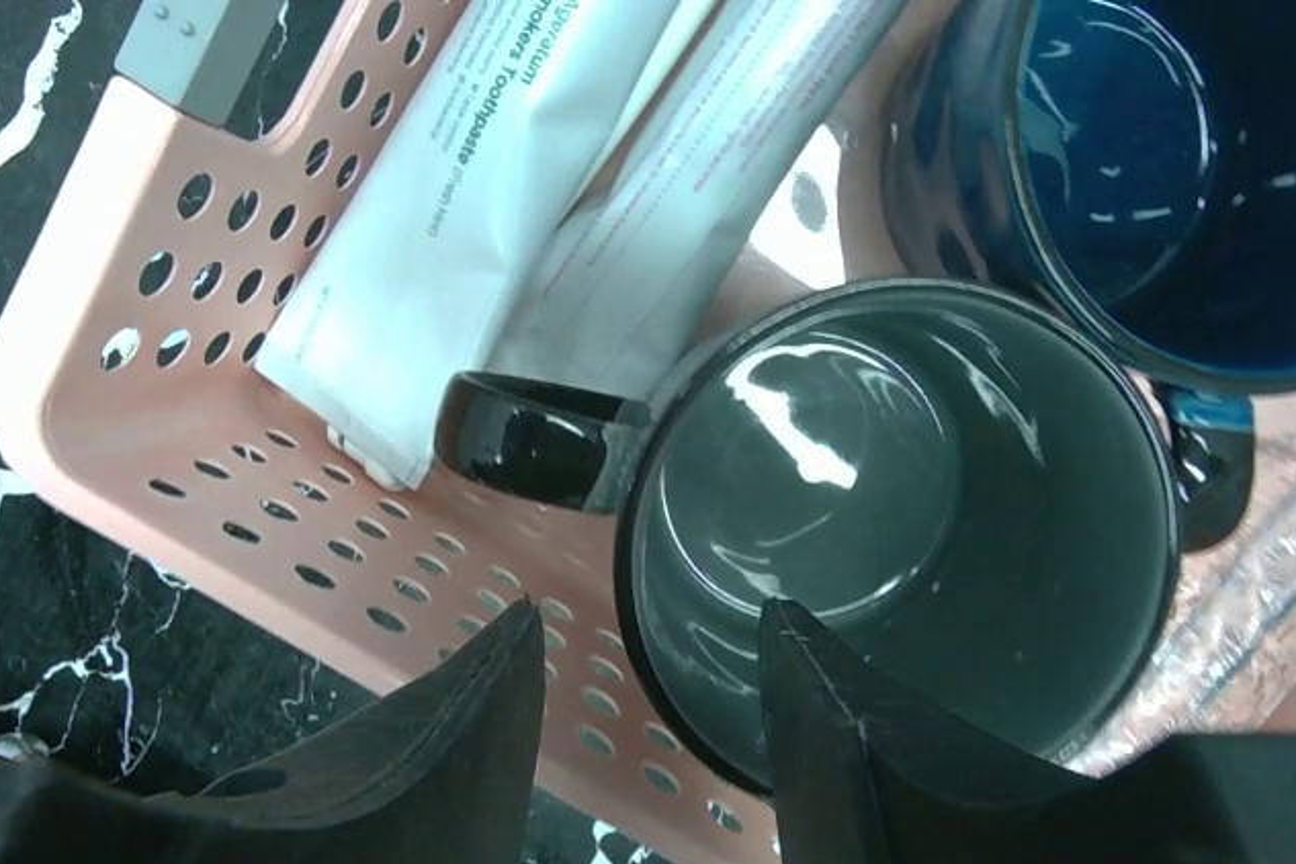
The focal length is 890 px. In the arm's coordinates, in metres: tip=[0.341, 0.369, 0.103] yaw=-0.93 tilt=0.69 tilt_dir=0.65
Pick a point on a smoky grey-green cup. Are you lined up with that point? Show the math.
Smoky grey-green cup: pixel (910, 523)
Spot straight below the gripper: (616, 605)
Gap right in the picture ≈ 0.054 m
Gap up in the picture ≈ 0.009 m
Picture right, in the arm's axes = (cos(yaw), sin(yaw)) = (cos(-0.93), sin(-0.93)) = (0.598, -0.802)
Picture up, in the arm's axes = (-sin(yaw), cos(yaw)) = (0.802, 0.598)
Move = gap right × picture right + gap up × picture up = 0.054 × (0.598, -0.802) + 0.009 × (0.802, 0.598) = (0.040, -0.038) m
Target = tip + move = (0.341, 0.369) + (0.040, -0.038) = (0.381, 0.331) m
Distance to move = √(0.040² + (-0.038)²) = 0.055 m
Lined up (within 0.02 m)? 0.055 ≥ 0.02, so no
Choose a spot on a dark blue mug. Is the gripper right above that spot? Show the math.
Dark blue mug: pixel (1229, 164)
Spot straight below the gripper: (616, 605)
Gap right in the picture ≈ 0.133 m
Gap up in the picture ≈ 0.082 m
Picture right, in the arm's axes = (cos(yaw), sin(yaw)) = (cos(-0.93), sin(-0.93)) = (0.598, -0.802)
Picture up, in the arm's axes = (-sin(yaw), cos(yaw)) = (0.802, 0.598)
Move = gap right × picture right + gap up × picture up = 0.133 × (0.598, -0.802) + 0.082 × (0.802, 0.598) = (0.145, -0.058) m
Target = tip + move = (0.341, 0.369) + (0.145, -0.058) = (0.486, 0.311) m
Distance to move = √(0.145² + (-0.058)²) = 0.156 m
Lined up (within 0.02 m)? 0.156 ≥ 0.02, so no
